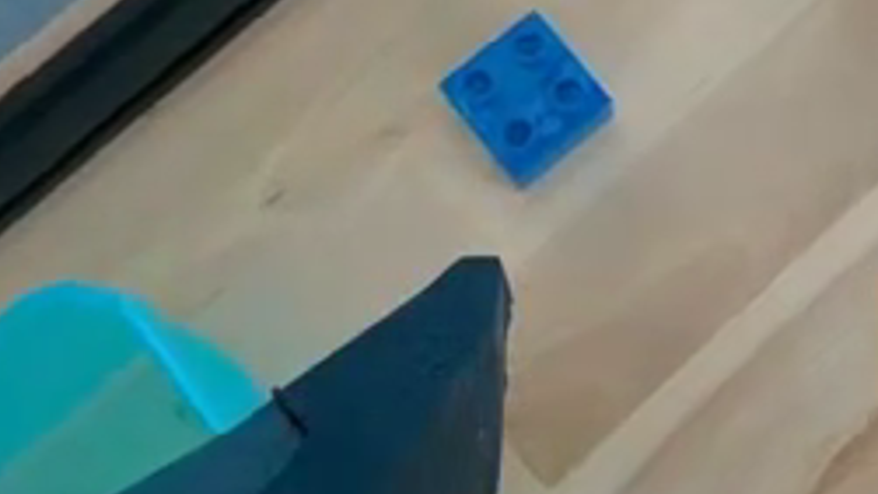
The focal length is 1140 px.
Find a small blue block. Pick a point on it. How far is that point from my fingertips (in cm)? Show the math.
Where the fingertips would meet: pixel (702, 323), depth ≈ 11.0 cm
Small blue block: pixel (529, 96), depth ≈ 29.1 cm
Forward = object depth - fingertip depth = 29.1 - 11.0 = 18.1 cm
Right of the fingertips ≈ -2.7 cm
Down from the fingertips ≈ -2.6 cm
Straight-line distance = √(forward² + right² + down²) = √(18.1² + (-2.7)² + (-2.6)²) = 18.5 cm
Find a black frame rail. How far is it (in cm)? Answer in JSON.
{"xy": [162, 71], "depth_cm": 30.8}
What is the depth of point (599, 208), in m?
0.30
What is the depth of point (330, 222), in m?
0.30
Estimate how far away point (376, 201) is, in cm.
30.5
